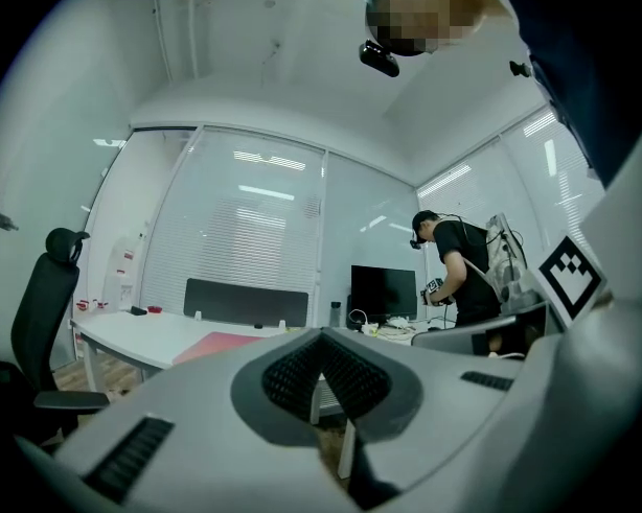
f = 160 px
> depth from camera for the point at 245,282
Roughly 97.5 centimeters from the viewpoint.
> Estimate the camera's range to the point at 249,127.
Roughly 115.9 centimeters.
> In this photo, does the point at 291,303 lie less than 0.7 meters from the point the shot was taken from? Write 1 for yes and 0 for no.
0
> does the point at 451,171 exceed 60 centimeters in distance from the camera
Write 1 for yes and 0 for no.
1
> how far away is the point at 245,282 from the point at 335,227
About 81.5 centimeters, straight-line.
